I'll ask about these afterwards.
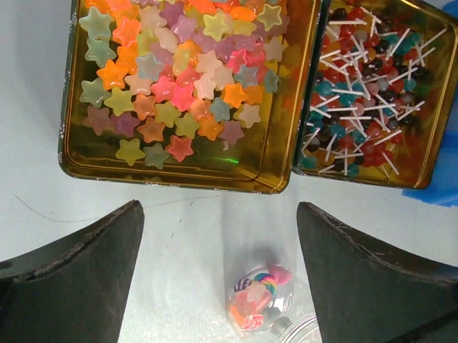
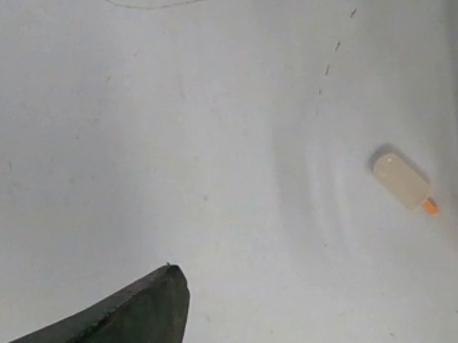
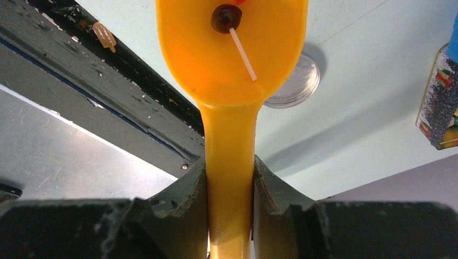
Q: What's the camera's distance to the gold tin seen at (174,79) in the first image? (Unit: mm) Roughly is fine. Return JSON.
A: {"estimate_mm": 247}
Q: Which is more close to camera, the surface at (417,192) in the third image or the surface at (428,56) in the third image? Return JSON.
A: {"estimate": "surface at (428,56) in the third image"}
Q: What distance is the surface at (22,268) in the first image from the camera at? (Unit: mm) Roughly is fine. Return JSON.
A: {"estimate_mm": 69}
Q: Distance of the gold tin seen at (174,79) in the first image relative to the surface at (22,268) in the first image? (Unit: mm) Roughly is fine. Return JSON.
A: {"estimate_mm": 203}
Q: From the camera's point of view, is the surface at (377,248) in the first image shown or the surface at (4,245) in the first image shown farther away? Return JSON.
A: {"estimate": "surface at (4,245) in the first image shown"}
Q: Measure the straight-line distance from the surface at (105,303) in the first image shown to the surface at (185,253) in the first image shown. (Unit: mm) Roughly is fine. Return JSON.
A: {"estimate_mm": 190}
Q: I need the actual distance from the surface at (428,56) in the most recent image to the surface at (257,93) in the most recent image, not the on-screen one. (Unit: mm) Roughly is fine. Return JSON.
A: {"estimate_mm": 333}
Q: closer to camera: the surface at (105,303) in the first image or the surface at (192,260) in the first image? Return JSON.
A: {"estimate": "surface at (105,303) in the first image"}
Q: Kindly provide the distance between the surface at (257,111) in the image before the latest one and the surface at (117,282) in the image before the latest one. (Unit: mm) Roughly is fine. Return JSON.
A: {"estimate_mm": 103}
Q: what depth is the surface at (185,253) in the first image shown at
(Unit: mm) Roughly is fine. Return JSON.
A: {"estimate_mm": 289}
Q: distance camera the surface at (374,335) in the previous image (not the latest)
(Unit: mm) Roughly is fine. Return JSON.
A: {"estimate_mm": 260}
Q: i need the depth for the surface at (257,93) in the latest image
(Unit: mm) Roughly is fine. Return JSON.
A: {"estimate_mm": 94}
